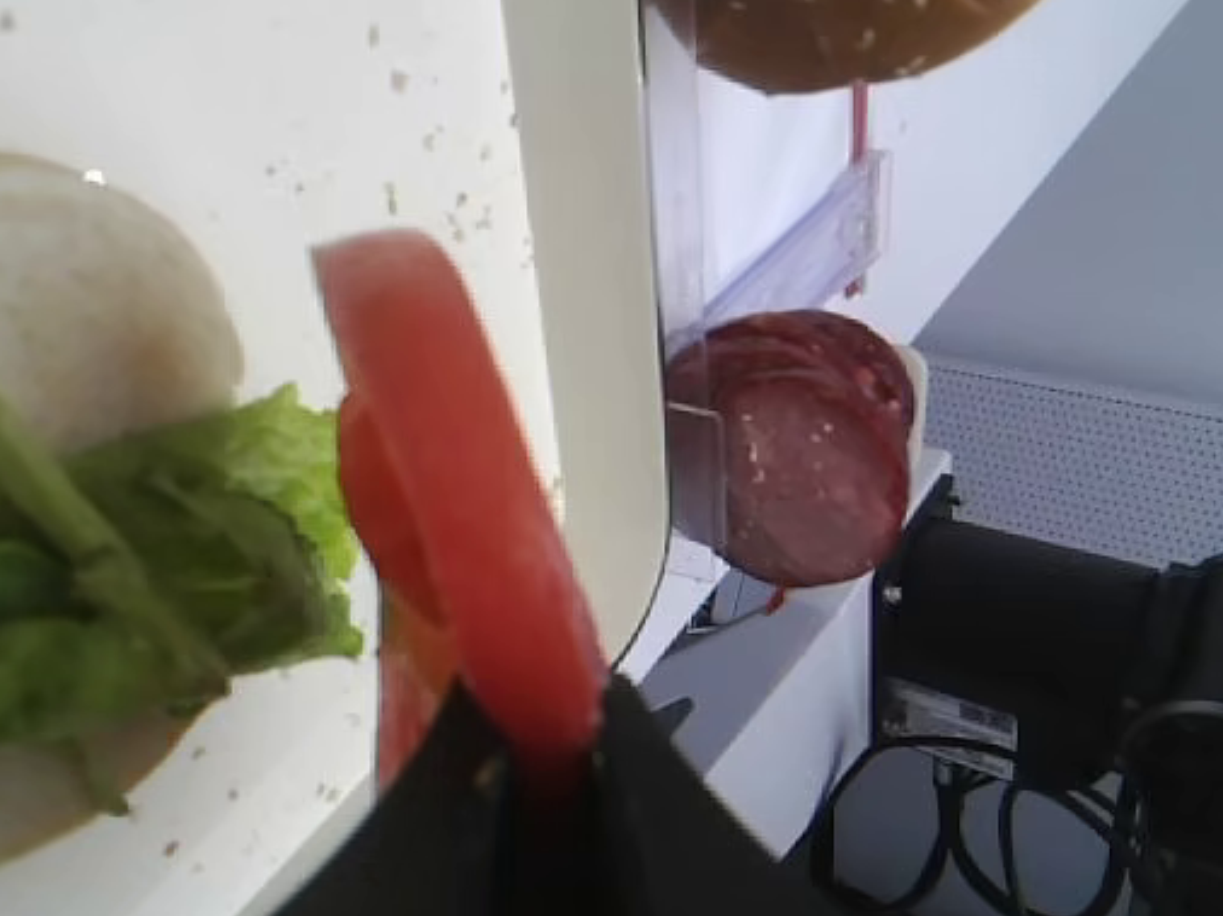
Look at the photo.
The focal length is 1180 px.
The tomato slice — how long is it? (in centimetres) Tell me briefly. It measures roughly 5.0 cm.
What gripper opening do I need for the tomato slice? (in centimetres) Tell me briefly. Roughly 1.1 cm.
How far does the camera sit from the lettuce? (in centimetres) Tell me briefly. Approximately 13.2 cm.
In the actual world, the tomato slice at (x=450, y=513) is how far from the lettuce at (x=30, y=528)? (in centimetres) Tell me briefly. It's about 6.2 cm.
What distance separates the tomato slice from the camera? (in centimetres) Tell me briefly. It's about 9.5 cm away.
